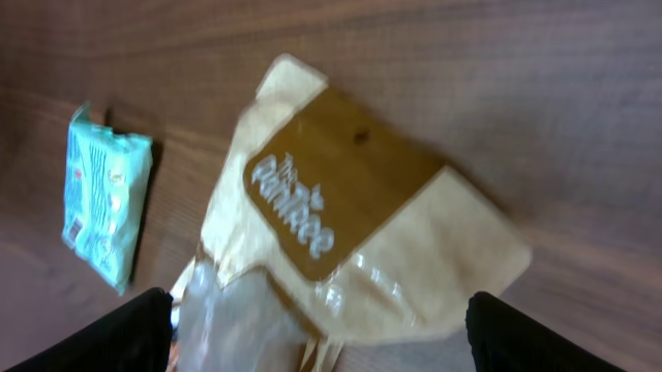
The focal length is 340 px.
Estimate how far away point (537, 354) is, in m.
0.066
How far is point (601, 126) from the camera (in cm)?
12.4
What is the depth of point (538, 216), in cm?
13.6
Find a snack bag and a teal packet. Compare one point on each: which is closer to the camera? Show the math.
Snack bag: at (343, 210), depth ≈ 12.2 cm
Teal packet: at (109, 158), depth ≈ 22.1 cm
Depths: 12.2 < 22.1
Closer: snack bag
